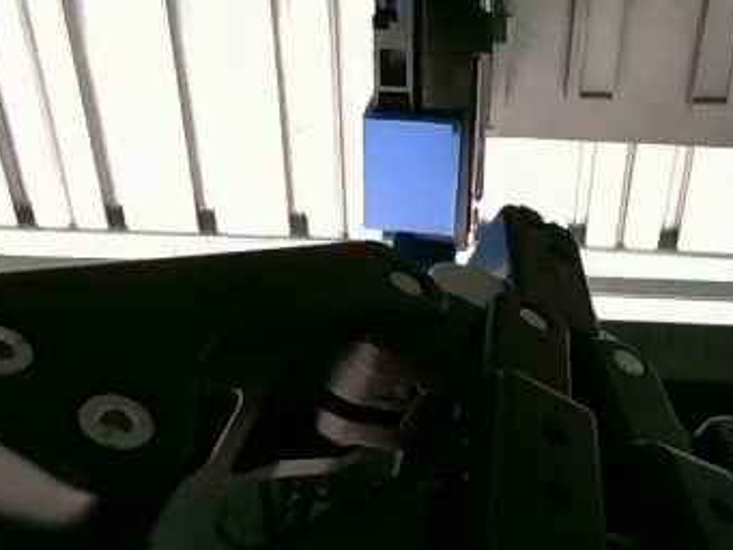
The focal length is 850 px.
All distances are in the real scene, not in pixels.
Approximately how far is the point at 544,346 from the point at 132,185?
29.3 cm

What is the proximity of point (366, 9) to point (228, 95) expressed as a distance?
6.6 centimetres

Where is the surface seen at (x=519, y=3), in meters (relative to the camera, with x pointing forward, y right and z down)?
(0.307, 0.055, -0.098)

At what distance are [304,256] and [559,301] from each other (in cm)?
4.3

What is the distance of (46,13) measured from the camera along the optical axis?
344 mm

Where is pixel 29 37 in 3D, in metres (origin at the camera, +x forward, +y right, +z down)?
(0.351, -0.130, -0.092)

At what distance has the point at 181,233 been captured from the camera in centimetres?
38.6

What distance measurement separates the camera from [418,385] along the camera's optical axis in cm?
11.5

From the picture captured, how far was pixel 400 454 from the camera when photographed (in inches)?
4.52

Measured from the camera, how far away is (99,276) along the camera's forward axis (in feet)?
0.317

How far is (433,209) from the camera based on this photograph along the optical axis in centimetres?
18.8

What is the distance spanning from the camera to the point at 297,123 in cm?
35.3

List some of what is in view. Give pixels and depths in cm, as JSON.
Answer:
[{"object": "disk", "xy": [415, 172], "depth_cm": 18.5}]

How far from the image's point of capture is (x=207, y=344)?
0.305ft

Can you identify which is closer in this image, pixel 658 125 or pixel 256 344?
pixel 256 344

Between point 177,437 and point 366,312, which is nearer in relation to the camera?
point 177,437

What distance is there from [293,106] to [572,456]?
0.279 m

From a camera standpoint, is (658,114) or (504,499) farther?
(658,114)
